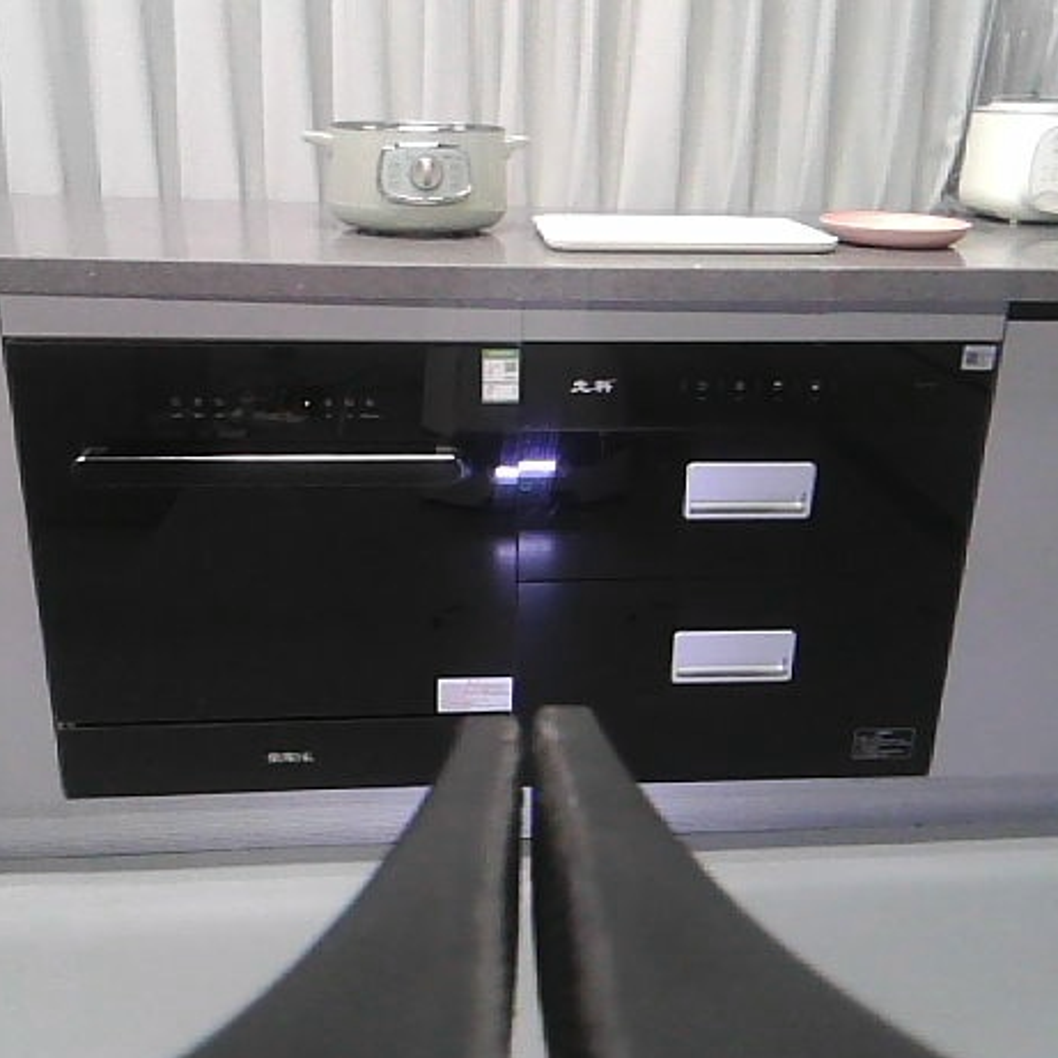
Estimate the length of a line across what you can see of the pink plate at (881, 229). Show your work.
True size ≈ 17.4 cm
Endpoints: (829, 229), (967, 229)
Apparent size = 967 - 829 = 138 px
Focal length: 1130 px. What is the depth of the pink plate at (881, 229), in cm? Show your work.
Depth = focal length · true size / apparent size = 1130 · 17.4 / 138 = 142.5 cm
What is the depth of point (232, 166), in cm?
185.3
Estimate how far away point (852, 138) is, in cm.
192.4
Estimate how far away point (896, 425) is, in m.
1.423
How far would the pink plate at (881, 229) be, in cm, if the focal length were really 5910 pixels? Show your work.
Depth = focal length · true size / apparent size = 5910 · 17.4 / 138 = 745.2 cm
